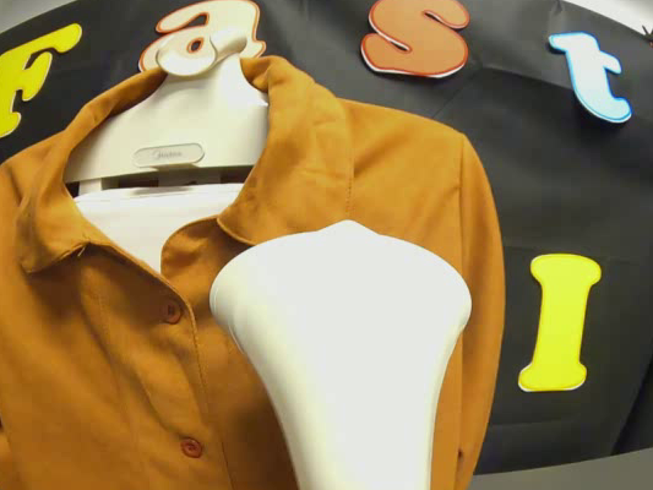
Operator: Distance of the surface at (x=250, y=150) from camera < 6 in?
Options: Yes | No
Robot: No
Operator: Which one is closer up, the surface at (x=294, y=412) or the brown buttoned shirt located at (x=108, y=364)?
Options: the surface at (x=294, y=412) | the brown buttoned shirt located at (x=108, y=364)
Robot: the surface at (x=294, y=412)
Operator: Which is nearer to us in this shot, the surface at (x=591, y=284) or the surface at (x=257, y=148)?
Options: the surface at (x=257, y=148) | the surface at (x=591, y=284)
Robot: the surface at (x=257, y=148)
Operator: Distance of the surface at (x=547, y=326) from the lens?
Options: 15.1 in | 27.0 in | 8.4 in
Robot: 27.0 in
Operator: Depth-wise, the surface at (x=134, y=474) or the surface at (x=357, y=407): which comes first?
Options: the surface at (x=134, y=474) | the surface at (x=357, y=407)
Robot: the surface at (x=357, y=407)
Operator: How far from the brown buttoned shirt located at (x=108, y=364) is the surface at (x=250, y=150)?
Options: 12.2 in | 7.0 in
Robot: 7.0 in
